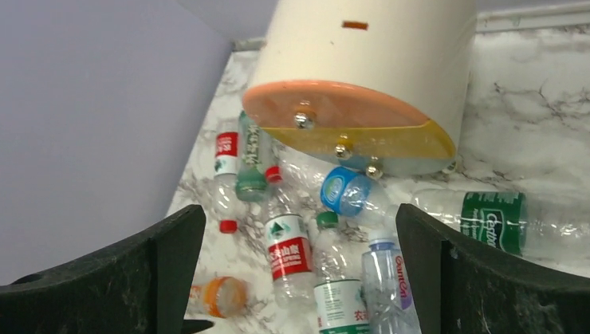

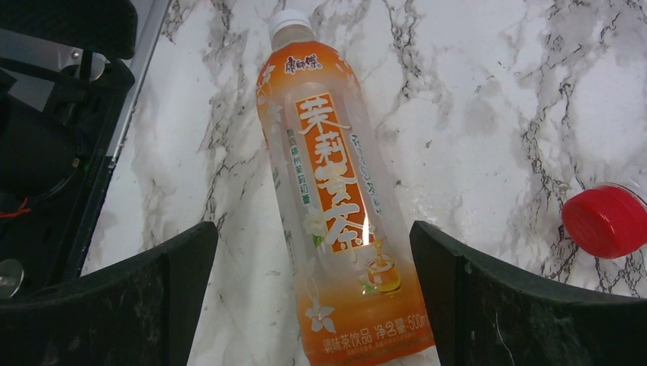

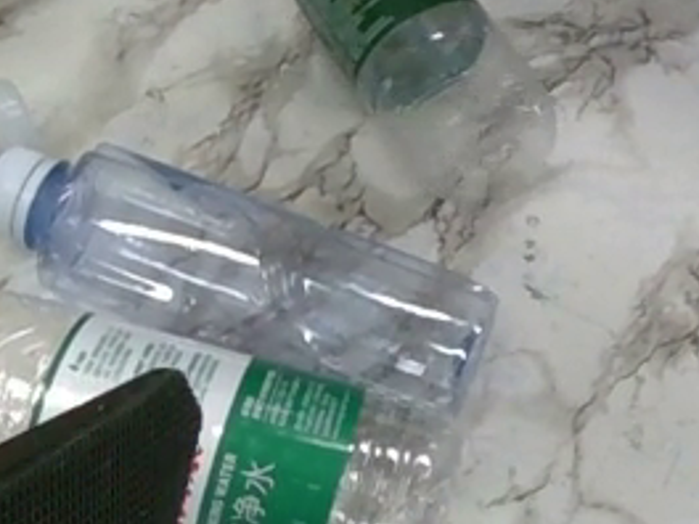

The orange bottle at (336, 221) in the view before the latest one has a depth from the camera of 14.8 cm.
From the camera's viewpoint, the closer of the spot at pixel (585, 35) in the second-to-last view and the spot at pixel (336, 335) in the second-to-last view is the spot at pixel (336, 335) in the second-to-last view.
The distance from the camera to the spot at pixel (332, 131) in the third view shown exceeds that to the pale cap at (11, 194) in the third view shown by 8.3 cm.
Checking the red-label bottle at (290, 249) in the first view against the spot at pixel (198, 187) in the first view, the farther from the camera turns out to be the spot at pixel (198, 187) in the first view.
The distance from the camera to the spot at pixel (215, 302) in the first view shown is 54.9 cm.
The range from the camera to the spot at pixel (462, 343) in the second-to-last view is 9.3 cm.
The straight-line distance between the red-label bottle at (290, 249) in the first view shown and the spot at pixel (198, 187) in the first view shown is 37.0 cm.
